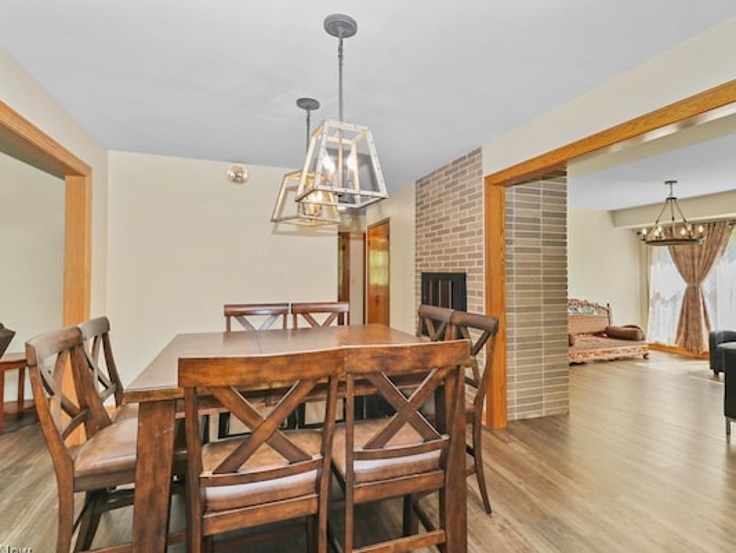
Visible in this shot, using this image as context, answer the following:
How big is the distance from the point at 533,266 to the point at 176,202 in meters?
3.41

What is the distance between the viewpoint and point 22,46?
2.11 metres

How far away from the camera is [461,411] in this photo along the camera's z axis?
1520 millimetres

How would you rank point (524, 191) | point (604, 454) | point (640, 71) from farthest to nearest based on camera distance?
point (524, 191) > point (604, 454) > point (640, 71)

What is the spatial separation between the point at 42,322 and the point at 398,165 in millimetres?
3675

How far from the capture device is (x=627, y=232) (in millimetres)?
7370

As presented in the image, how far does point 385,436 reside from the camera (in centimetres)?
149

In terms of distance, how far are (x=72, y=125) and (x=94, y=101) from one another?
430mm

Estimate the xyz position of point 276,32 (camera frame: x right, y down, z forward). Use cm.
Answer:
(-42, -114, 192)

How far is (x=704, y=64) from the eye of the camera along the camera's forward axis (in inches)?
69.3

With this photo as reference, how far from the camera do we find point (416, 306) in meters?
4.73

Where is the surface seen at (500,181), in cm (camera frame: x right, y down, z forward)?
(109, -77, 323)

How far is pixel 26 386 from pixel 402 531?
393 cm

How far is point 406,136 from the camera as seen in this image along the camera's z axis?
3.28 metres

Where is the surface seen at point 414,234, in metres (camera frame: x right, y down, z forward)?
(0.58, -0.51, 4.83)

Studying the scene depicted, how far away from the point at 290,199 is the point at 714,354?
223 inches

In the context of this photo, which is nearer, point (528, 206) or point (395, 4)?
point (395, 4)

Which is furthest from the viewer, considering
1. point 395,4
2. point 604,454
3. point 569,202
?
point 569,202

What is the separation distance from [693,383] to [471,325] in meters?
4.20

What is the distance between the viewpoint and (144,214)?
3915 millimetres

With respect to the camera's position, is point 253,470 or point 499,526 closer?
point 253,470

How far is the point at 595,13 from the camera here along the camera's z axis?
168 centimetres

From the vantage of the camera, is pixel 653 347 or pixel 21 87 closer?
pixel 21 87
